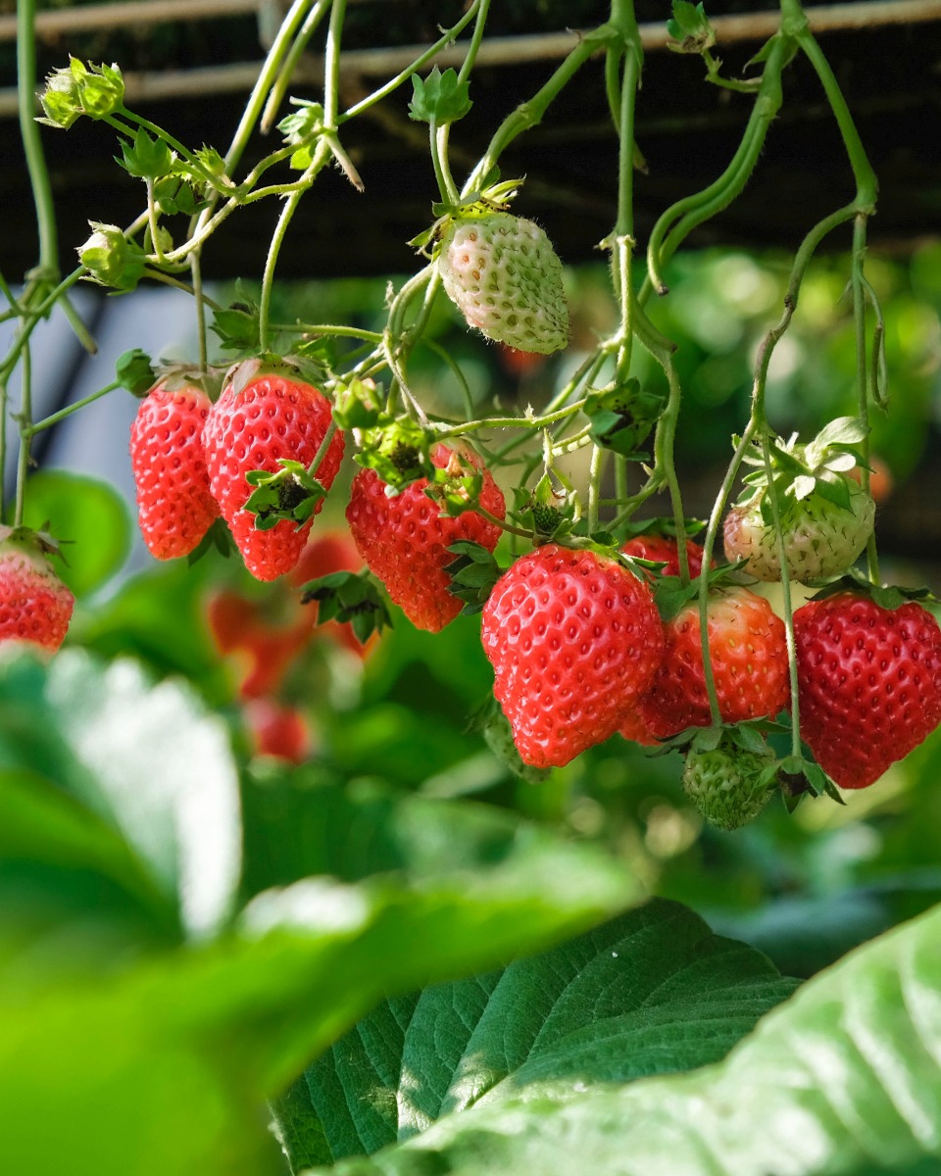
As seen in the photo, which lies farther from the camera: pixel (938, 982) or the strawberry calyx at (806, 468)? That would be the strawberry calyx at (806, 468).
As seen in the photo, which lies farther from the camera: the strawberry at (569, 649) or pixel (858, 998)? That would be the strawberry at (569, 649).
As seen in the photo, which lies farther from the camera: the pale green strawberry at (802, 534) or pixel (18, 817)? That would be the pale green strawberry at (802, 534).
Distance of pixel (640, 961) from the lens (inches)? Roughly is fine. I'd estimate 17 inches.
Find the distance between the strawberry at (569, 649) and the pale green strawberry at (802, 534). Report lengths in inches. Roughly is fine. approx 2 inches
